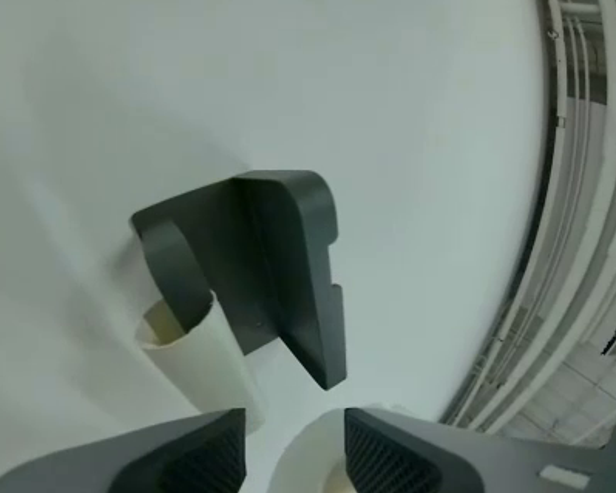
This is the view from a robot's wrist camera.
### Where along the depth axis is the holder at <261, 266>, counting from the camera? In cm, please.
21.7

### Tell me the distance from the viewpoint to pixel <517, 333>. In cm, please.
133.8

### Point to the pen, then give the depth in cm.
not in view

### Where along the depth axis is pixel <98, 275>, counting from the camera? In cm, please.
14.1

